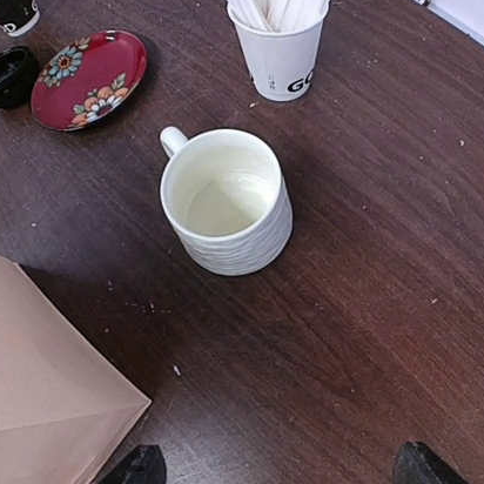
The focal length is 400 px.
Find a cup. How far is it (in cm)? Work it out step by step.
Pixel: (223, 193)
Opposite edges: (226, 129), (226, 275)
Size in pixels = 275 - 129 = 146 px
Actual size: about 11.8 cm
Distance = focal length * actual size / size in pixels = 400 * 11.8 / 146 = 32.3 cm
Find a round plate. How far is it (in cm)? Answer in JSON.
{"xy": [95, 71], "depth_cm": 42.2}
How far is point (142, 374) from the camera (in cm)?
32.9
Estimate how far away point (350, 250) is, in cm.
34.9
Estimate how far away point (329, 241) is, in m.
0.353
